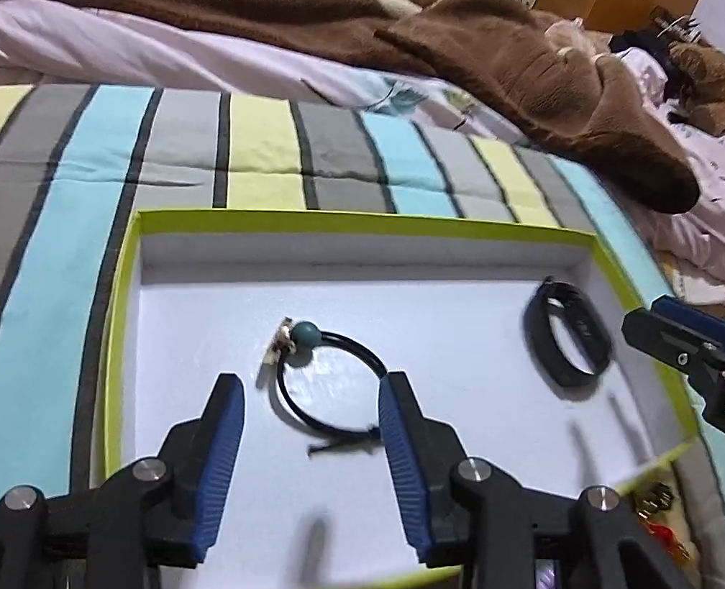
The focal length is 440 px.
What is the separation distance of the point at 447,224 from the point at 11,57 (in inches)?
19.93

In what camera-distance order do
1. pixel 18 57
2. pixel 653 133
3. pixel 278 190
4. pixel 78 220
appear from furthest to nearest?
pixel 653 133, pixel 18 57, pixel 278 190, pixel 78 220

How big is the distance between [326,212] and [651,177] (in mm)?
533

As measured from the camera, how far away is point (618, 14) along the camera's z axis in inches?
57.07

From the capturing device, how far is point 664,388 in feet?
0.723

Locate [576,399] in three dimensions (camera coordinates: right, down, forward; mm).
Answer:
(120, 59, 222)

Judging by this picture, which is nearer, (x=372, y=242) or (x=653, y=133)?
(x=372, y=242)

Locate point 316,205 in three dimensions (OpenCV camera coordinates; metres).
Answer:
(-0.026, -0.051, 0.248)

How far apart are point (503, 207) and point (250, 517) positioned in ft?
0.878

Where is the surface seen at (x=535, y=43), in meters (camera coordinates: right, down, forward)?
(0.293, -0.396, 0.593)

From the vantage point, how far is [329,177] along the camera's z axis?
267mm

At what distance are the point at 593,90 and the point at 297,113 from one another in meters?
0.481

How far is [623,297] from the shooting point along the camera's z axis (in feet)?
0.828

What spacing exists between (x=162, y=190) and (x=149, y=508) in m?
0.195

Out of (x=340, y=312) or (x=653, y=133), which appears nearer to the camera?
(x=340, y=312)

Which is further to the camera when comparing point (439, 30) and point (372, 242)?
point (439, 30)

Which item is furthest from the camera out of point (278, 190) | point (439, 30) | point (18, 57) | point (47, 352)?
point (439, 30)

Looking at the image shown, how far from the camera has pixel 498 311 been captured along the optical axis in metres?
0.242

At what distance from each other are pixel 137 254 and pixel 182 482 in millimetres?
124

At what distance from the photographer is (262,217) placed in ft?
0.622

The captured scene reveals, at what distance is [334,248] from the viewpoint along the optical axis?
0.704 feet

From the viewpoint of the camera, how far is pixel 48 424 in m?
0.131

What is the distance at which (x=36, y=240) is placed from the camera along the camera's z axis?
0.570 feet
